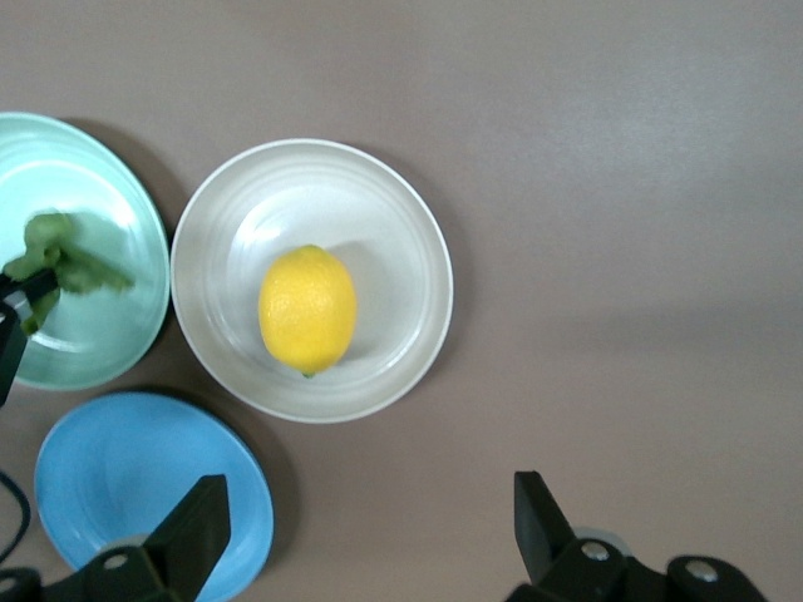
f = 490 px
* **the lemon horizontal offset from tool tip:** Left by 46 mm
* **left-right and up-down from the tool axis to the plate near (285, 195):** Left by 69 mm and up by 114 mm
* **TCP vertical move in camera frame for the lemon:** Up
